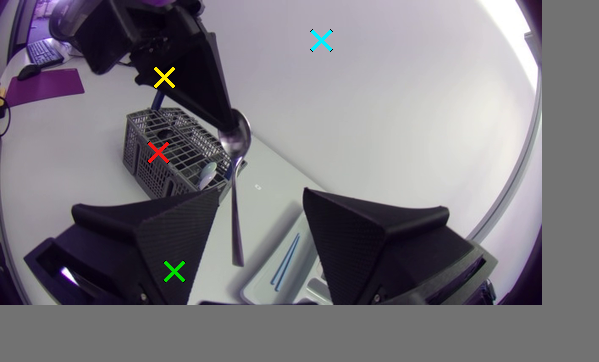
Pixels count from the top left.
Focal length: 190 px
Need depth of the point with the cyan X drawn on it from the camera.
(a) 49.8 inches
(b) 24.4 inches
b
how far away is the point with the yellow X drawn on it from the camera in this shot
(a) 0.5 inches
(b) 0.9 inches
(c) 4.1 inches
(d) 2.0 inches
c
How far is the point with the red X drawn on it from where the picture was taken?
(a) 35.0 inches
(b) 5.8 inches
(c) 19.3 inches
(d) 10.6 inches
d
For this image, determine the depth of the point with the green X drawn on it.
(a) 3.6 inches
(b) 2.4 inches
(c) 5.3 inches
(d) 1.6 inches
b
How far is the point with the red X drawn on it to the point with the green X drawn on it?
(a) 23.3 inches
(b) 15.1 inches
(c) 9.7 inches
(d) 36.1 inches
c
